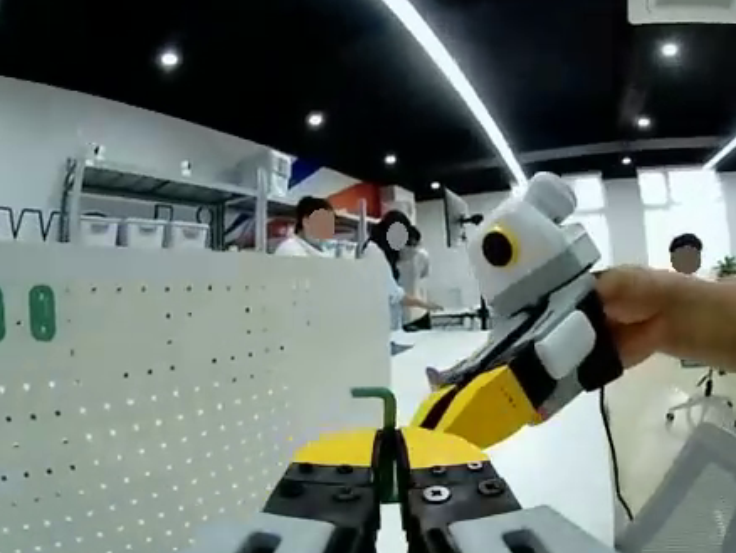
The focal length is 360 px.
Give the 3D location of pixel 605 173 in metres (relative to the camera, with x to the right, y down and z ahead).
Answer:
(3.930, -1.663, 4.745)

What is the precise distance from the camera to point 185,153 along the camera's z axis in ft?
8.924

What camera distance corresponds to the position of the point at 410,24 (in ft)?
5.575

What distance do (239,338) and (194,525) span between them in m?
0.232

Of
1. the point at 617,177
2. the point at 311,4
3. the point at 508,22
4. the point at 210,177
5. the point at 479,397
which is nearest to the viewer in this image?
the point at 479,397

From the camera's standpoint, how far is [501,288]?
216mm

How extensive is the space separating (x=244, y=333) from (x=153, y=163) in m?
2.811

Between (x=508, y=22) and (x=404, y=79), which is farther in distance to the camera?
(x=404, y=79)

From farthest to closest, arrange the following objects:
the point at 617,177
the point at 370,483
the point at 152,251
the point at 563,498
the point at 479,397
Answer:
the point at 617,177
the point at 563,498
the point at 152,251
the point at 479,397
the point at 370,483

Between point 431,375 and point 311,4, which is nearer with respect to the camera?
point 431,375

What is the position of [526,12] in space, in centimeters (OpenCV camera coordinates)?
(119.1, -199.5, 194.2)

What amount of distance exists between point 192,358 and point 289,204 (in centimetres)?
290.9

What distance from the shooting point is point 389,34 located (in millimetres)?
2355

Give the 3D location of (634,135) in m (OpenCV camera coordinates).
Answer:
(3.889, -2.028, 3.808)

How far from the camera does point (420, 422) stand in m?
0.151

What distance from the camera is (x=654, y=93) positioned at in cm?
267.2

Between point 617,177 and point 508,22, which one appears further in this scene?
point 617,177

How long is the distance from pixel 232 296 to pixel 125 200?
2614mm

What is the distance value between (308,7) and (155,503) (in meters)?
2.740

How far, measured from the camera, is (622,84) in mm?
2687

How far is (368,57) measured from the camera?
2656 millimetres

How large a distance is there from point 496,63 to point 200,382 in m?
3.417

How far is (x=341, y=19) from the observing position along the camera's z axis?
2140mm
